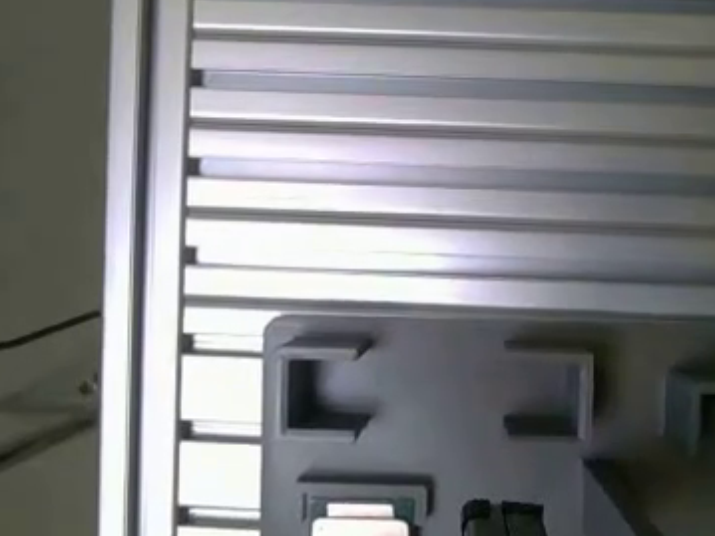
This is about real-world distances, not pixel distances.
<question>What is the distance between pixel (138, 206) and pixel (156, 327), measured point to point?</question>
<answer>roughly 5.6 centimeters</answer>
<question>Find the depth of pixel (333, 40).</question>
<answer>roughly 35.8 centimeters</answer>
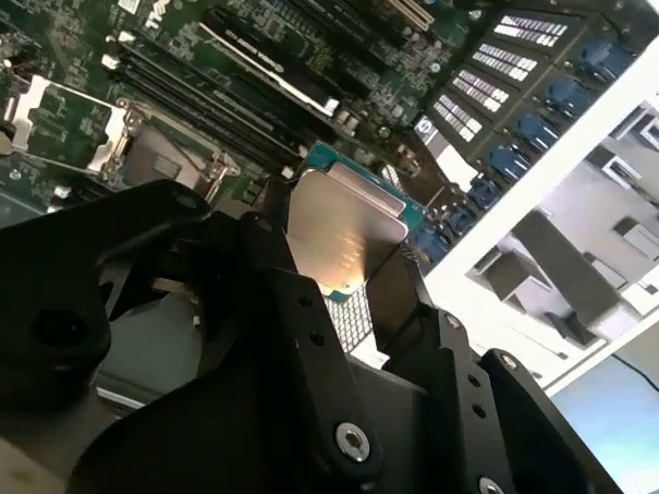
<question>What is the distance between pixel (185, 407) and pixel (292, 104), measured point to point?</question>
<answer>roughly 29.0 centimeters</answer>
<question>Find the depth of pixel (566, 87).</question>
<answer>roughly 20.8 centimeters</answer>
